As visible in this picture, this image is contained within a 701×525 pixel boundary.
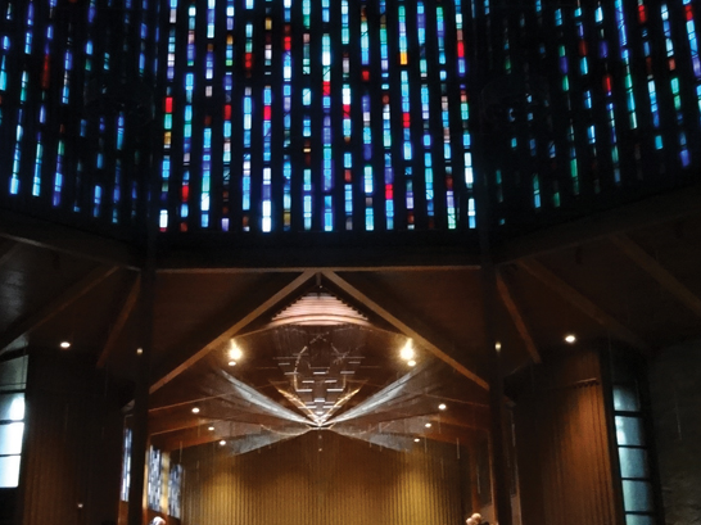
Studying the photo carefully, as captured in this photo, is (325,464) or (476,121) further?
(325,464)

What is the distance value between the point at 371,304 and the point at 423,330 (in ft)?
3.73

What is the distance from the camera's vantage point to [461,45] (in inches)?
499

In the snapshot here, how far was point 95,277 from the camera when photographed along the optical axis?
37.2ft

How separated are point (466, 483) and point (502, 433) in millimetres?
9786

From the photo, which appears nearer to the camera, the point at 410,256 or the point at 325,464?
the point at 410,256

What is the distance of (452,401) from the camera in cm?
1591

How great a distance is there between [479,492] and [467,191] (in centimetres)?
968

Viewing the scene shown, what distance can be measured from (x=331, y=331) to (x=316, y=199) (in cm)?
284

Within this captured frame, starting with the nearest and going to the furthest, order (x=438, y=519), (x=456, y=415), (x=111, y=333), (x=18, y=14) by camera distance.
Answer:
(x=18, y=14) → (x=111, y=333) → (x=456, y=415) → (x=438, y=519)

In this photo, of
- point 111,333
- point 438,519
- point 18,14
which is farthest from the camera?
point 438,519

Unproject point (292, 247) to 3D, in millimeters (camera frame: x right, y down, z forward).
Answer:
(-797, -206, 11350)

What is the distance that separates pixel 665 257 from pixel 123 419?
30.8ft

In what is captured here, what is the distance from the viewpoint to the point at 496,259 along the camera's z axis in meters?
11.5

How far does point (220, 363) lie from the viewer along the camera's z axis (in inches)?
560

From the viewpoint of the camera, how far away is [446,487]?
20.5m

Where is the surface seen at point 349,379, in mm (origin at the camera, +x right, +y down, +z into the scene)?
(-14, 2171, 15420)

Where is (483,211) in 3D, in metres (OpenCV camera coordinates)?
(1.83, -0.70, 11.58)

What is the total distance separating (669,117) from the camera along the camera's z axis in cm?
1054

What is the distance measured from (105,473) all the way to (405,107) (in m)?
7.78

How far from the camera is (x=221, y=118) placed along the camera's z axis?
39.7 ft

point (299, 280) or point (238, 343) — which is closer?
point (299, 280)

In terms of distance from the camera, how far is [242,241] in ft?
37.4
